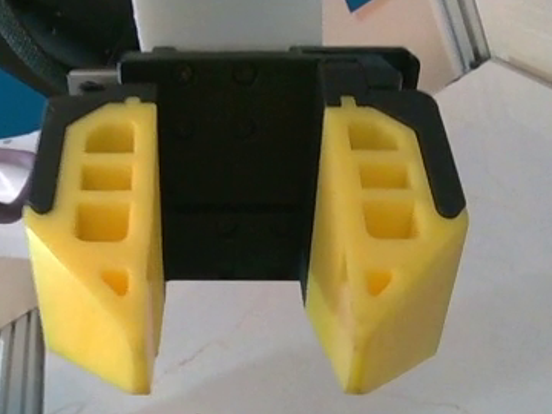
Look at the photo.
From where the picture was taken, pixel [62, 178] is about 4.7 inches away.
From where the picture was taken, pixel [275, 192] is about 6.7 inches away.
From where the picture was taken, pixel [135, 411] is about 24.9 inches away.
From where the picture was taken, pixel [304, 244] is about 7.0 inches away.
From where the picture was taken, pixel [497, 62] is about 32.2 inches away.
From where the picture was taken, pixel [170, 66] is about 5.9 inches away.
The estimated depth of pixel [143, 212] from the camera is 4.5 inches.
